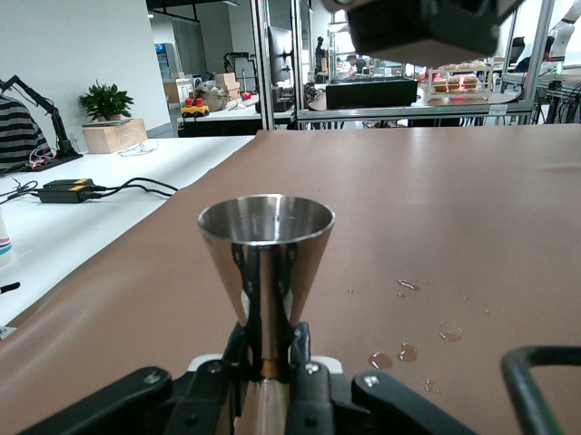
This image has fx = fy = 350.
<question>Give me the depth of the surface at (192,260). [millimeters]</question>
<answer>511 mm</answer>
<question>Tell me how far into the scene the surface at (310,147) sits, measured from the camera. [millimeters]</question>
<answer>1136 mm</answer>
<question>Judging from the image, how far is the surface at (468,55) from the surface at (466,218) in millimeters?</question>
<answer>463 mm</answer>
<question>What's the depth to the surface at (468,55) in millimeters?</question>
<answer>170 mm</answer>
<question>Compute the norm of the vector from the surface at (113,199) to the surface at (467,144). [millimeters]</question>
<answer>978 mm</answer>
<question>In this picture, how far from the camera is the surface at (113,199) in millimeters?</question>
<answer>808 mm</answer>
<question>I'd like the distance from the camera to the surface at (467,144). [millimeters]</question>
<answer>1040 mm</answer>
<question>Is the surface at (466,218) less than 300 mm from the camera?</question>
<answer>No</answer>
